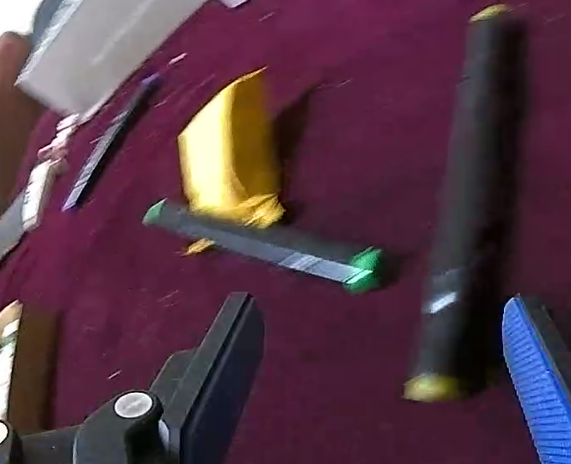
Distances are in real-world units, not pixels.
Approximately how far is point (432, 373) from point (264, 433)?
8.5 centimetres

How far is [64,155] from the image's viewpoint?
0.58m

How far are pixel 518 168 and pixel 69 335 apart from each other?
1.149 ft

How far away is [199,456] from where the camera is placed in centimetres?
7.6

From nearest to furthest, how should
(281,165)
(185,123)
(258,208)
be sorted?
(258,208)
(281,165)
(185,123)

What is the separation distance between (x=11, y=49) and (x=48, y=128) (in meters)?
1.32

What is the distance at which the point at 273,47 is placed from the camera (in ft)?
1.05

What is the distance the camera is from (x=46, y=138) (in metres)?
0.72

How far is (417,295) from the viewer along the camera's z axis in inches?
6.77

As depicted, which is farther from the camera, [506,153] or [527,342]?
[506,153]

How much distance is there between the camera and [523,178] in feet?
0.52

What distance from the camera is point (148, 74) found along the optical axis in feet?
1.57

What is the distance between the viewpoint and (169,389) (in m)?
0.09

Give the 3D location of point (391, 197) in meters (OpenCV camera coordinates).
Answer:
(0.041, -0.013, 0.198)

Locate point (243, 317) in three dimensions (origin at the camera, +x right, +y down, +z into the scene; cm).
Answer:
(-0.9, 1.7, 10.6)

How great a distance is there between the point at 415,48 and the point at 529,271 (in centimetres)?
12.5

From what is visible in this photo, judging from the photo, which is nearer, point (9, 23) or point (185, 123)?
point (185, 123)

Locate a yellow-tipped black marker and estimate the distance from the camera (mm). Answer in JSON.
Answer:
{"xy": [465, 204], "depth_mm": 156}
